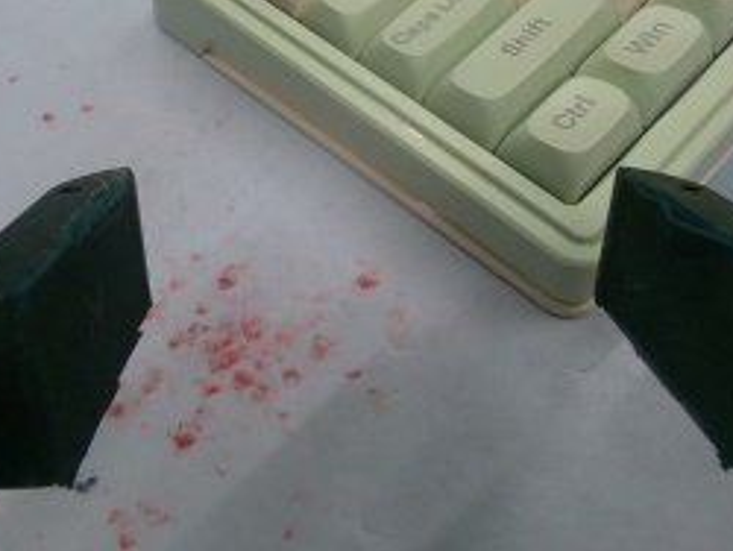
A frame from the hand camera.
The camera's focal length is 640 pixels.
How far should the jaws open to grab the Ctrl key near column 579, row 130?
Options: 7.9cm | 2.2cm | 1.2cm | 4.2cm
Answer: 2.2cm
